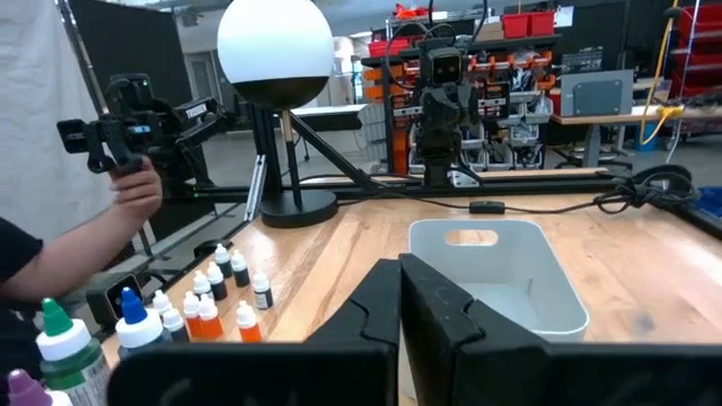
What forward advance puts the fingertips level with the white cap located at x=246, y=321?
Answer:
Around 197 millimetres forward.
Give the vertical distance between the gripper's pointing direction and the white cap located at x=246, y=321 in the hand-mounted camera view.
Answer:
Should be 176 millimetres down.
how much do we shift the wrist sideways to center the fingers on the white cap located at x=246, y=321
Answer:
Around 124 millimetres to the left.
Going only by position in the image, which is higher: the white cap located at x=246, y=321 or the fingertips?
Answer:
In the image, the fingertips appear higher than the white cap located at x=246, y=321.
